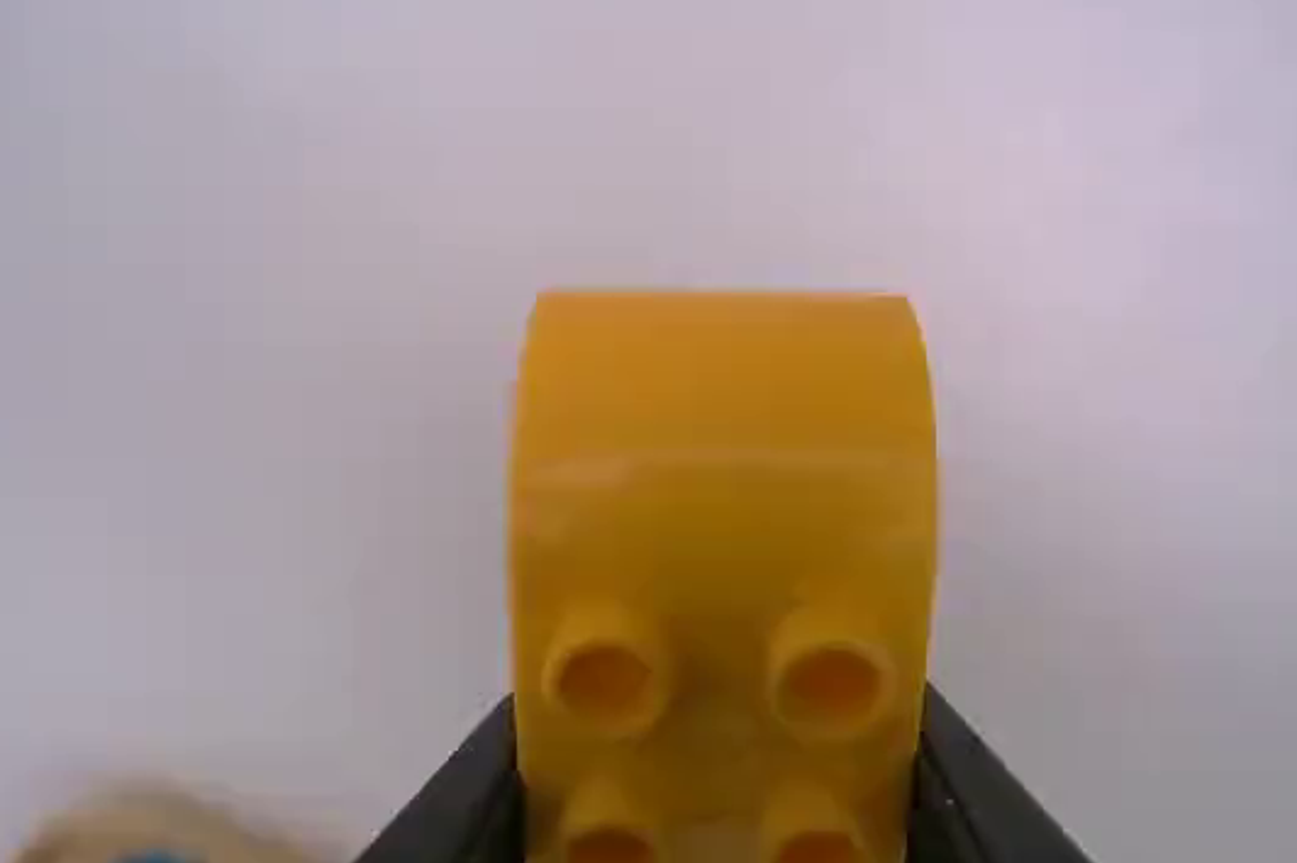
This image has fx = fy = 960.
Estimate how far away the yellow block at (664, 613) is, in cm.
7.3
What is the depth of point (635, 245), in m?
0.208
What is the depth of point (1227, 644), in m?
0.192
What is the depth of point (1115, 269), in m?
0.190
